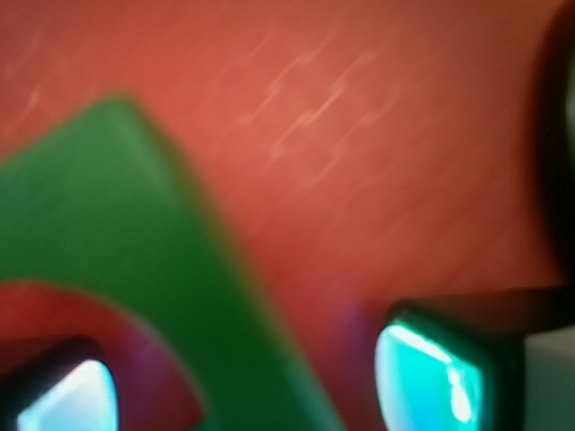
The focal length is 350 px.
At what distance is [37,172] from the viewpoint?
0.059 m

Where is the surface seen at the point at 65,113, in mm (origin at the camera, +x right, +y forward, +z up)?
(-40, 60, 19)

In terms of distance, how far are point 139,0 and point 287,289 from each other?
60 millimetres

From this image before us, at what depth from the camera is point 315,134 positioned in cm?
6.4

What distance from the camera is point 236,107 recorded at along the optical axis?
0.207 feet

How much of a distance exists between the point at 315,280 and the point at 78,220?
0.045 meters

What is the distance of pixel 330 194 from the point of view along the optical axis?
0.064 meters

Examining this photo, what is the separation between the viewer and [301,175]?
6.4 cm

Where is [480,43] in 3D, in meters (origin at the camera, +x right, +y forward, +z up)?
(0.036, 0.068, 0.032)

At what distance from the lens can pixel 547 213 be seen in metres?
0.068

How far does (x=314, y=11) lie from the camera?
0.213 feet

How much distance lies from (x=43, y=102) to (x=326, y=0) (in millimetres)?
56

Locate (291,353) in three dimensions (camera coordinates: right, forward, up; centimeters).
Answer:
(0.1, 6.3, -2.5)

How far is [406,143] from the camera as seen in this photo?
0.066m

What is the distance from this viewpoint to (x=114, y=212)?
0.061 metres

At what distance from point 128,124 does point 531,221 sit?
0.077 m

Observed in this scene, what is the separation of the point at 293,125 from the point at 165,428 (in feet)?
0.200
